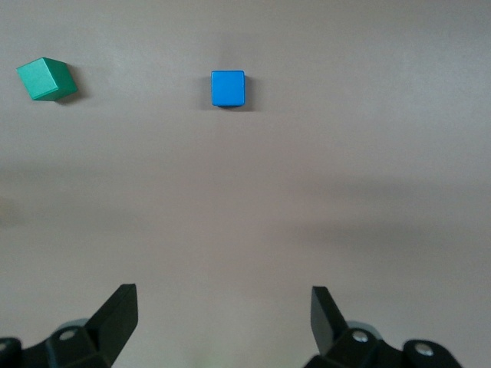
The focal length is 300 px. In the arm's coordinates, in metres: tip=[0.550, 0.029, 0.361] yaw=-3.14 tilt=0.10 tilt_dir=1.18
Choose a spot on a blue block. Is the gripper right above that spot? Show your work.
Blue block: pixel (227, 82)
Going straight down, the gripper lands at: (247, 175)
Offset right in the picture: about -0.026 m
Offset up in the picture: about 0.150 m
Picture right, in the arm's axes = (cos(yaw), sin(yaw)) = (cos(-3.14), sin(-3.14)) = (-1.000, -0.002)
Picture up, in the arm's axes = (-sin(yaw), cos(yaw)) = (0.002, -1.000)
Move = offset right * picture right + offset up * picture up = -0.026 * (-1.000, -0.002) + 0.150 * (0.002, -1.000) = (0.026, -0.150) m
Target = tip + move = (0.550, 0.029) + (0.026, -0.150) = (0.576, -0.121) m
Length of the move = sqrt(0.026^2 + (-0.150)^2) = 0.152 m
Lined up (within 0.02 m)? 0.152 >= 0.02, so no
